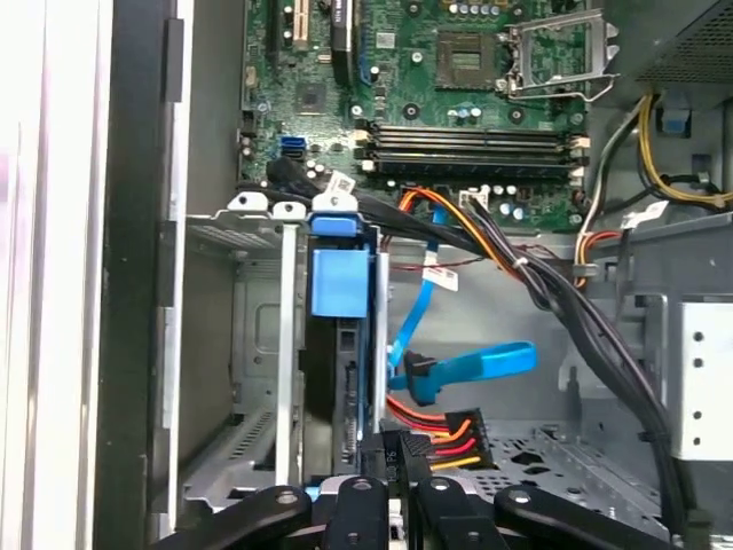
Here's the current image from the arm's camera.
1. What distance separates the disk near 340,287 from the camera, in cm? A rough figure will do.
The depth is 18cm.
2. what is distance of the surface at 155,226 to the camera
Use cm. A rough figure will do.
Depth: 16cm.
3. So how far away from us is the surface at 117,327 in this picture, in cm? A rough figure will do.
Somewhere near 16cm.
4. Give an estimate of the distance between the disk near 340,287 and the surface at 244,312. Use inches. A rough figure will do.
It comes to 7in.
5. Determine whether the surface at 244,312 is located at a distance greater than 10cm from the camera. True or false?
true
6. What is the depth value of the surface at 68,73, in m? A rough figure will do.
Looks like 0.34m.
